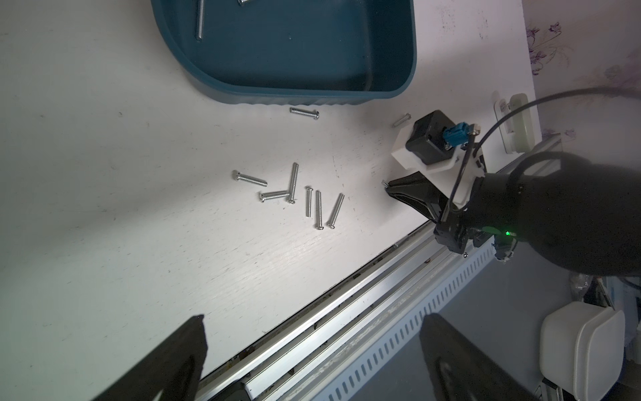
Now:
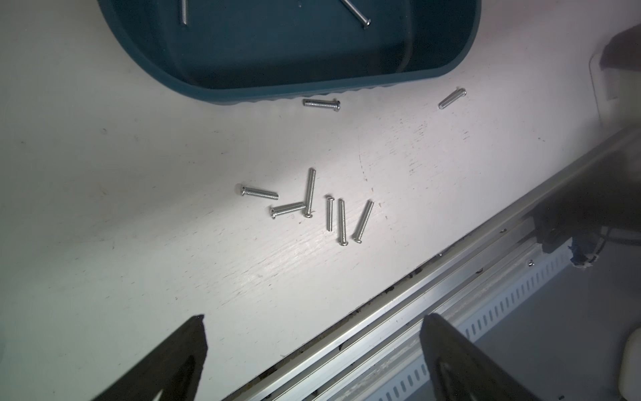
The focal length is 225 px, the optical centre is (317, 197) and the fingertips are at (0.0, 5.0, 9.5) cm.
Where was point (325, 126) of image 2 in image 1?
[306, 130]
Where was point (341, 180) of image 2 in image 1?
[318, 175]
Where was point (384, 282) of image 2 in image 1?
[352, 265]
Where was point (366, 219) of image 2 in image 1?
[338, 209]
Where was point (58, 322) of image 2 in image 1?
[51, 291]
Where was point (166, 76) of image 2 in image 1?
[191, 64]
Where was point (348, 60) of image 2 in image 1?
[325, 82]
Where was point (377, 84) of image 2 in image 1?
[348, 97]
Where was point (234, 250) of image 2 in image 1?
[226, 228]
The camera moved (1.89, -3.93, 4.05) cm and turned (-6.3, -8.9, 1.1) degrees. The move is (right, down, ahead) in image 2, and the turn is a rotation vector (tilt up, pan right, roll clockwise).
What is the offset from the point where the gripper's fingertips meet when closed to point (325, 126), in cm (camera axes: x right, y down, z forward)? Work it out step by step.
Match in image 1: (306, 130)
Lens distortion: small
Without the rotation = (306, 130) rotated by (6.3, 8.9, -1.1) degrees = (340, 102)
Shift in y = 102 − 126 = -24 px
Pixels from centre = 102 − 197 = -95 px
Depth = (focal length × move down − pixels from centre × move ahead) ÷ shift = (225 × (-3.93) − (-95) × 4.05) ÷ (-24) = (-884.25 − (-384.75)) ÷ (-24) = -499.5 ÷ (-24) = 20.8 cm
Right of the camera ≈ 0.7 cm
Down from the camera ≈ -6.2 cm
Offset = (right, down, depth) − fingertips = (0.7, -6.2, 20.8) − (0.0, 5.0, 9.5) = (0.7, -11.2, 11.3) cm
Between the fingers? no
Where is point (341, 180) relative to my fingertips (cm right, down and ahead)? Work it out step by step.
Match in image 1: (318, 175)
Lens distortion: small
Without the rotation = (318, 175) rotated by (6.3, 8.9, -1.1) degrees = (353, 149)
Shift in y = 149 − 180 = -31 px
Pixels from centre = 149 − 197 = -48 px
Depth = (focal length × move down − pixels from centre × move ahead) ÷ shift = (225 × (-3.93) − (-48) × 4.05) ÷ (-31) = (-884.25 − (-194.4)) ÷ (-31) = -689.85 ÷ (-31) = 22.3 cm
Right of the camera = (x − centre x) × depth ÷ focal length = (341 − 317) × 22.3 ÷ 225 = 2.4 cm
Down from the camera = (y − centre y) × depth ÷ focal length = (180 − 197) × 22.3 ÷ 225 = -1.7 cm
Offset = (right, down, depth) − fingertips = (2.4, -1.7, 22.3) − (0.0, 5.0, 9.5) = (2.4, -6.7, 12.8) cm
Between the fingers? no
